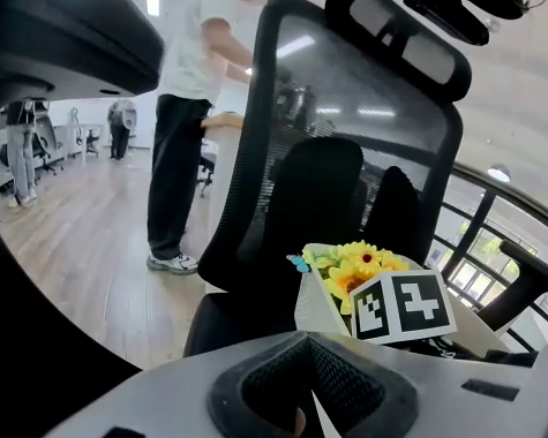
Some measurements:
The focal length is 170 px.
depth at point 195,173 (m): 0.846
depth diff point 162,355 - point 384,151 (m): 0.239
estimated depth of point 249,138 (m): 0.242
